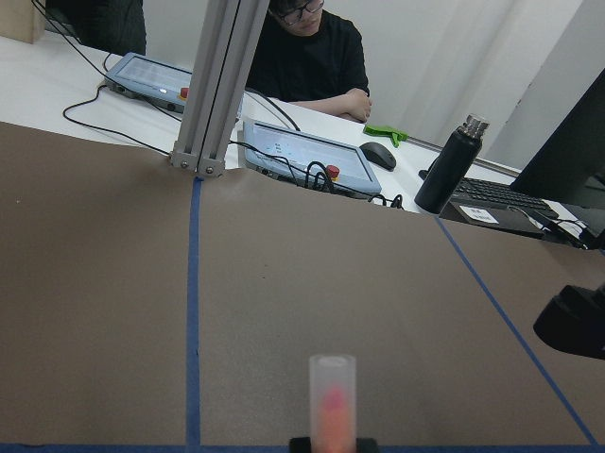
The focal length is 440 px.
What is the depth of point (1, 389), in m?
0.284
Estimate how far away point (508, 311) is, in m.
0.577
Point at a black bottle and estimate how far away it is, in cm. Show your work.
Pixel: (444, 176)
Edge pixels: (439, 155), (466, 173)
Size in pixels = √((466 - 439)² + (173 - 155)²) = 32 px
Actual size ≈ 6.9 cm
Distance = focal length · actual size / size in pixels = 440 · 6.9 / 32 = 94.9 cm
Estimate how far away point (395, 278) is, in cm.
54.8
